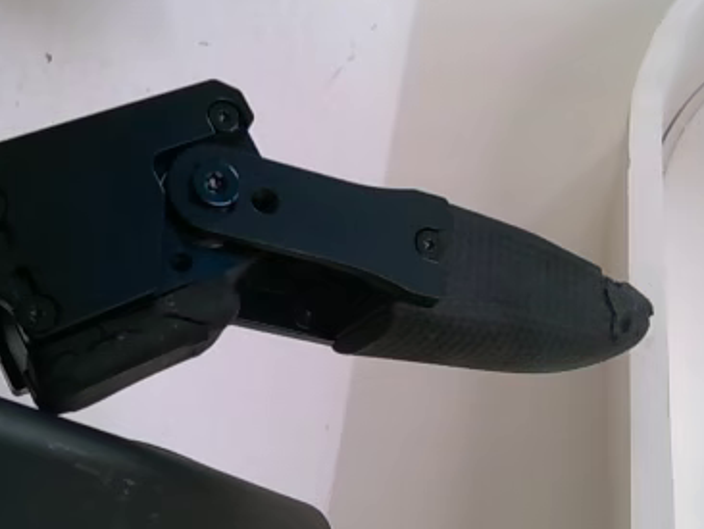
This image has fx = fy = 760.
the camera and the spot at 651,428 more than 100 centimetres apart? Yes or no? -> no
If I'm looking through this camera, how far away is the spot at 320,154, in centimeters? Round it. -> 58 centimetres
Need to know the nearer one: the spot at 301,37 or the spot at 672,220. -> the spot at 301,37
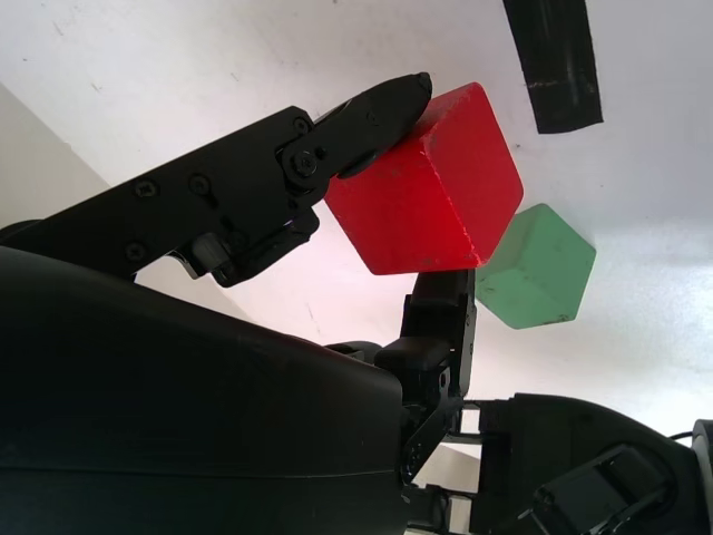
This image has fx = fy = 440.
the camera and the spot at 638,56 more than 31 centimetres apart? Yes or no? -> no
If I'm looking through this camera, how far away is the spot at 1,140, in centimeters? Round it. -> 53 centimetres
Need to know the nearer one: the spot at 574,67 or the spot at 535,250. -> the spot at 574,67
